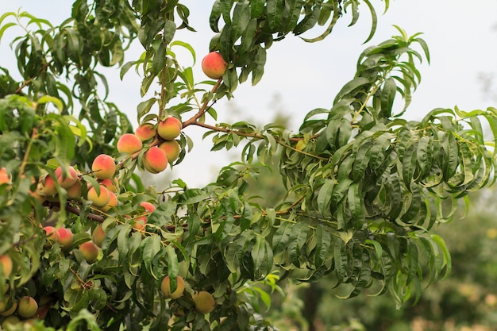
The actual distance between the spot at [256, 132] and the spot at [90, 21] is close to 2ft.
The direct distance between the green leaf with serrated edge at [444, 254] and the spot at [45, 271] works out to 3ft.
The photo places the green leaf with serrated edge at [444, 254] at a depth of 7ft.
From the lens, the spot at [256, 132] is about 7ft away.
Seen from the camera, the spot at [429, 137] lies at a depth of 7ft.
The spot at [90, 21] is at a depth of 8ft.
